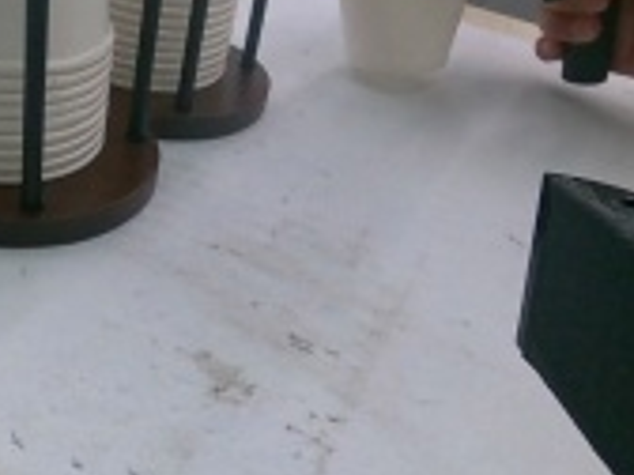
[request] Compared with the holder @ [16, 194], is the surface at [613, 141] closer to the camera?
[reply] no
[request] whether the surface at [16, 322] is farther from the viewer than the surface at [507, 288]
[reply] no
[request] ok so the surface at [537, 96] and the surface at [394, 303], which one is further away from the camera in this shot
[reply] the surface at [537, 96]
